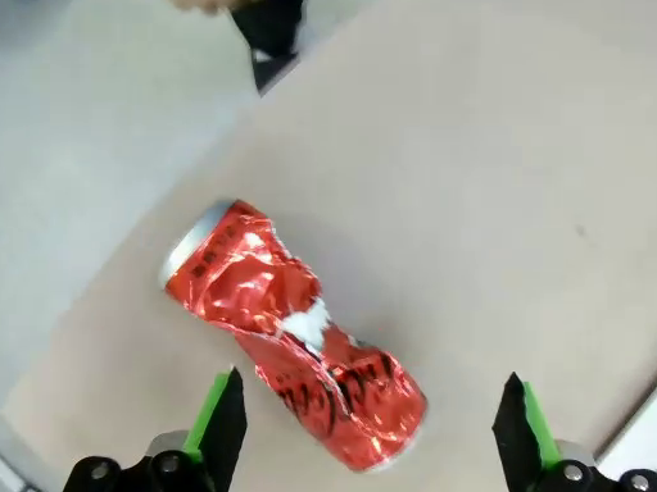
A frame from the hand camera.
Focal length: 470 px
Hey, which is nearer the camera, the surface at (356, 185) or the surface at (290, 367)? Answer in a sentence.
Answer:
The closer one is the surface at (290, 367).
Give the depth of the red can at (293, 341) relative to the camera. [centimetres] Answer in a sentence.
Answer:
The red can at (293, 341) sits about 17.7 centimetres away.
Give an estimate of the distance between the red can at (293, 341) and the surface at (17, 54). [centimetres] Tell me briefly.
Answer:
Around 131.2 centimetres, point to point.
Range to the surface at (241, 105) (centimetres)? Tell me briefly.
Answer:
Around 106.3 centimetres.
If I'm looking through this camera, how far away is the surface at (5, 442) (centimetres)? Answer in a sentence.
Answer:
The depth is 105.5 centimetres.
